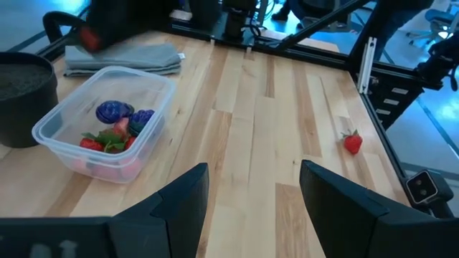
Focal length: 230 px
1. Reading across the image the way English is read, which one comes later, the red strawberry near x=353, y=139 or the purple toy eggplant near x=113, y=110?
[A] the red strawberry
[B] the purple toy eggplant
A
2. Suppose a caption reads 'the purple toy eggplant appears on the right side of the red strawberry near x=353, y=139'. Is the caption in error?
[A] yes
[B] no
A
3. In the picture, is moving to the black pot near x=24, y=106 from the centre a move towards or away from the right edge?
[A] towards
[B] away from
B
